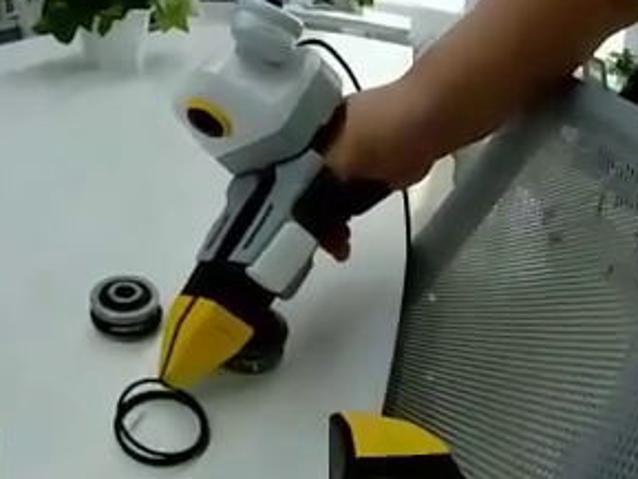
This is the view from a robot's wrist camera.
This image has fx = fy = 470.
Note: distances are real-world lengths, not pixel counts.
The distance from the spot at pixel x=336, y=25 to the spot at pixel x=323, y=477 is 330 centimetres.
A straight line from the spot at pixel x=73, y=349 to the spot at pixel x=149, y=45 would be 113 centimetres long.
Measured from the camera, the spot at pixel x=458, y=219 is 39 centimetres away.
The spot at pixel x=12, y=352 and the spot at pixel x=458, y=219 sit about 34 centimetres from each other.
